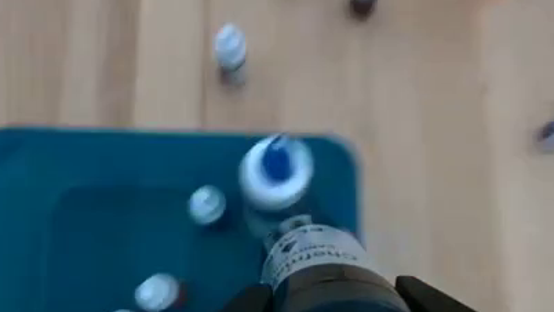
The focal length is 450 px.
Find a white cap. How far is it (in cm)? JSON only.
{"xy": [156, 293], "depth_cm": 22.5}
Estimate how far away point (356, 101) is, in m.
0.297
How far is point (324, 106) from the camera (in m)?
0.294
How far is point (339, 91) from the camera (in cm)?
29.7
